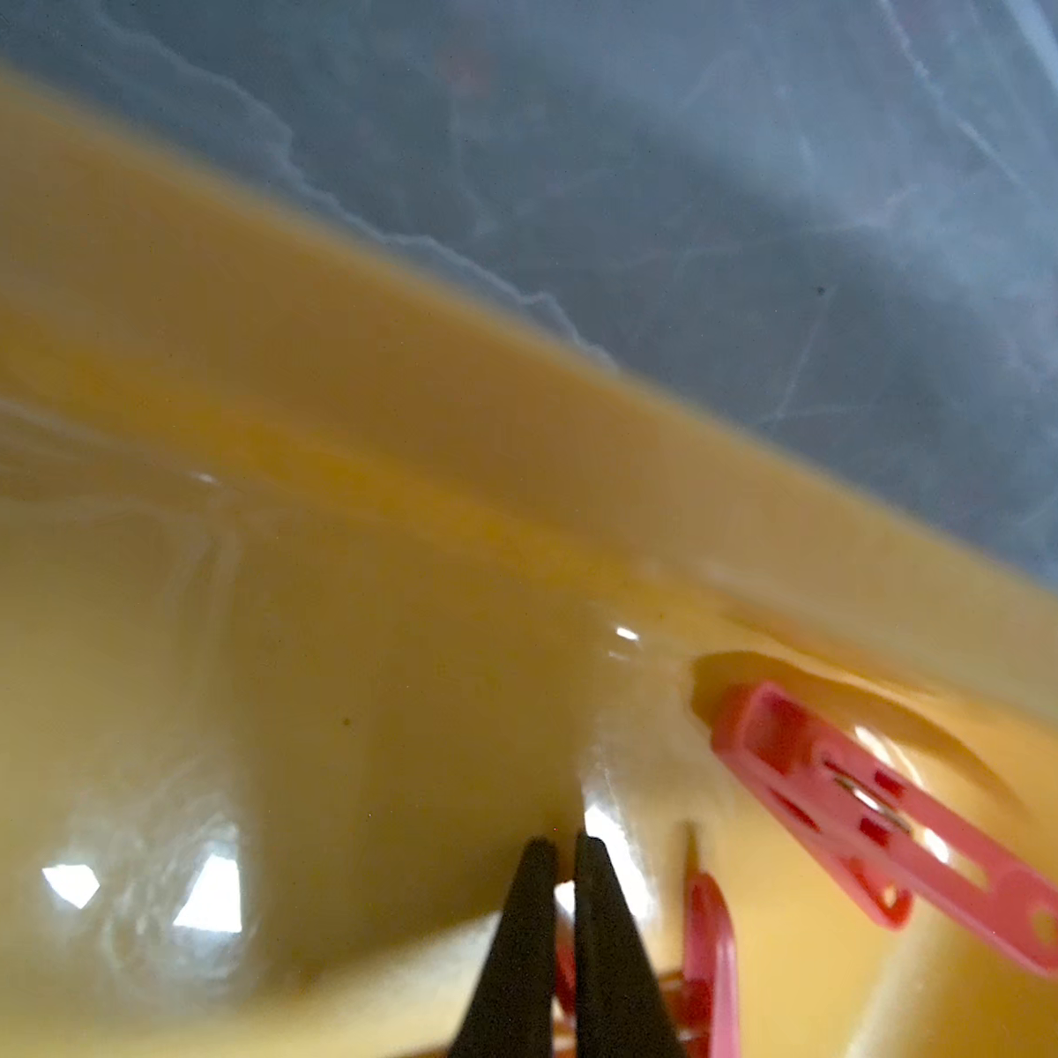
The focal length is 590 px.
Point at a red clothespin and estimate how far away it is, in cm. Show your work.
Location: (852, 809)
Edge pixels: (852, 898), (927, 793)
Size in the image = sqrt((927 - 852)^2 + (898 - 793)^2) = 129 px
True size ≈ 2.1 cm
Depth = focal length * true size / size in the image = 590 * 2.1 / 129 = 9.6 cm
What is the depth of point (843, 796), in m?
0.093
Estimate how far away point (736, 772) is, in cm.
9.5
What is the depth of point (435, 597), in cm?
8.2
